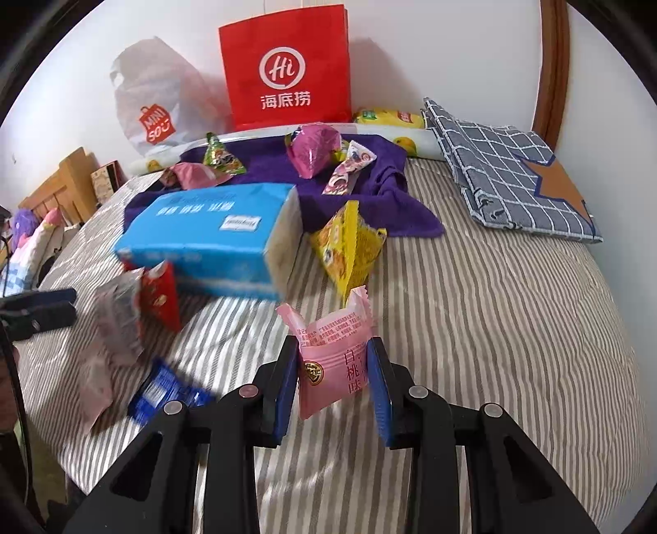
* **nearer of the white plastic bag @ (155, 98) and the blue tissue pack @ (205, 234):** The blue tissue pack
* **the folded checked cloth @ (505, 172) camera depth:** 28 cm
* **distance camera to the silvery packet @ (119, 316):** 13 cm
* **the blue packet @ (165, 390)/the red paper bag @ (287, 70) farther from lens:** The red paper bag
